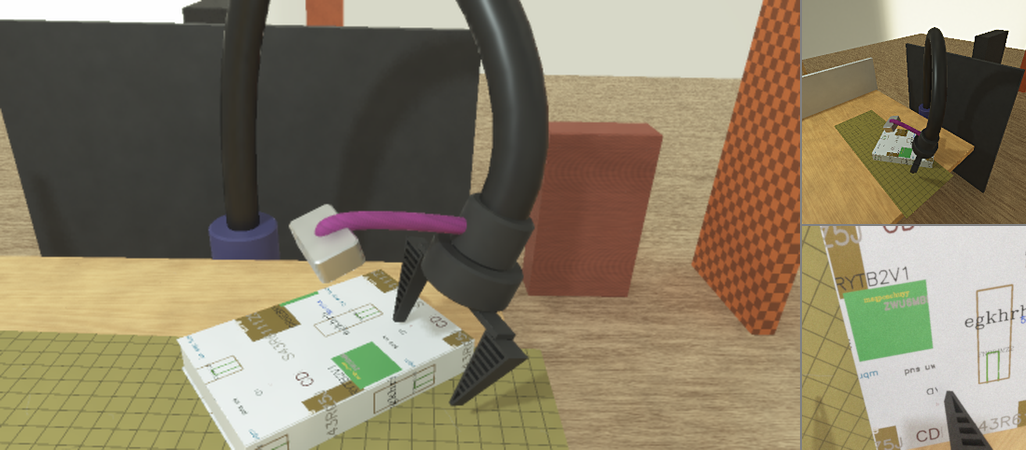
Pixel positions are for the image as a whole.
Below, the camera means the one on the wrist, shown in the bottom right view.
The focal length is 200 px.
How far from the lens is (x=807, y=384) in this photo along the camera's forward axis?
0.540 ft

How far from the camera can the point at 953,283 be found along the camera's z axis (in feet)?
0.404

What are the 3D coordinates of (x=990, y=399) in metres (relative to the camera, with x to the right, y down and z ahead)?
(0.057, 0.046, 0.157)

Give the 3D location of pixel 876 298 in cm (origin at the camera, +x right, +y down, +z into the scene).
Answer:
(-2.3, -2.3, 11.8)

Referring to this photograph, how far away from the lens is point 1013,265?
126 millimetres

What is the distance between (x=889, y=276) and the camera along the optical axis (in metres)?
0.115

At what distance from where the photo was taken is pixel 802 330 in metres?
0.149

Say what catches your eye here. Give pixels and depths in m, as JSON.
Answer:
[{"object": "book", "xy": [962, 322], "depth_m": 0.133}]

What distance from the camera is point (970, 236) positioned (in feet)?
0.382

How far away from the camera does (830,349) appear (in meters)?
0.158

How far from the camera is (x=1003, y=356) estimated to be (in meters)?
0.146
